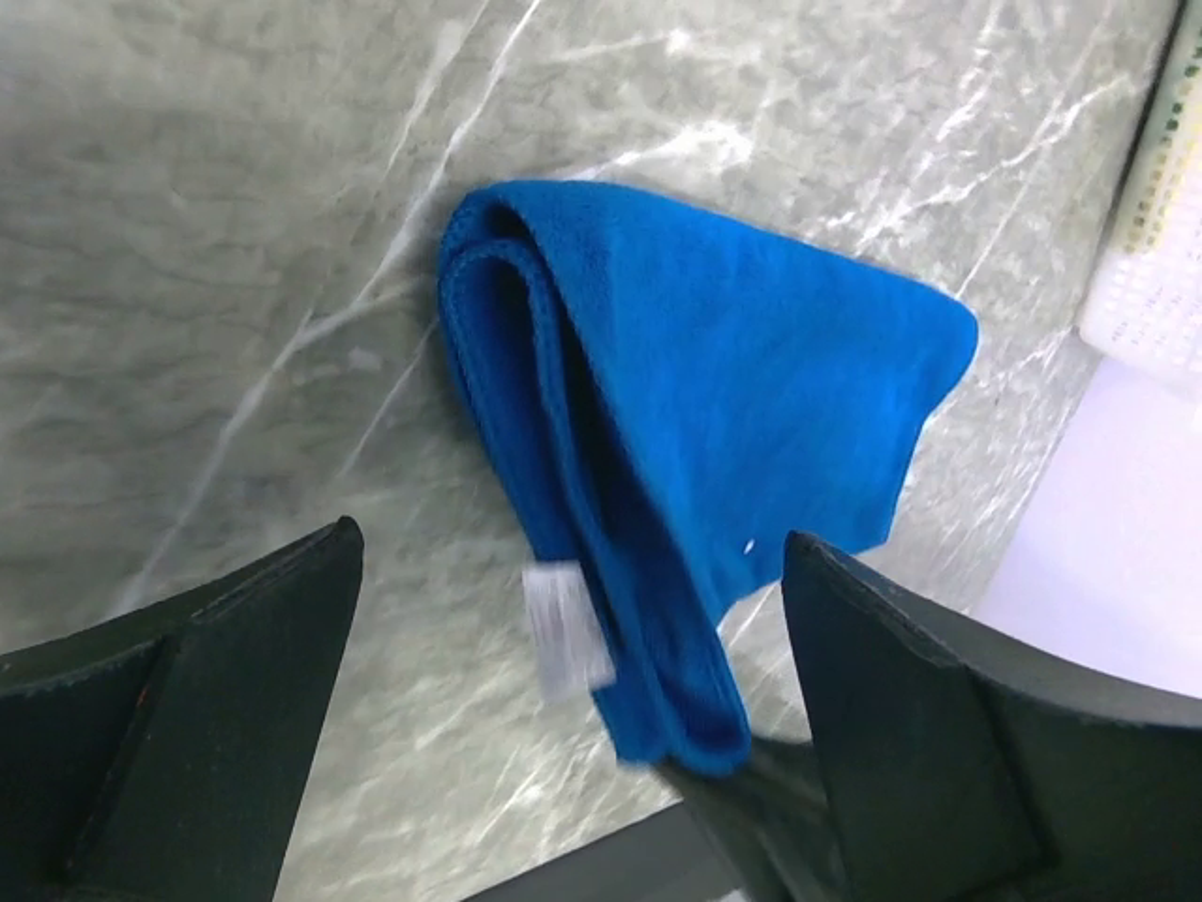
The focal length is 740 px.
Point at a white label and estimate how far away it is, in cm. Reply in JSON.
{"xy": [570, 639], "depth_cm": 15.4}
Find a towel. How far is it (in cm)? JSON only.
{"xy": [690, 384], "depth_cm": 23.9}
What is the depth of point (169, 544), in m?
0.161
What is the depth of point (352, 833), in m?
0.240
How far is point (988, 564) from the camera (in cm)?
71.4
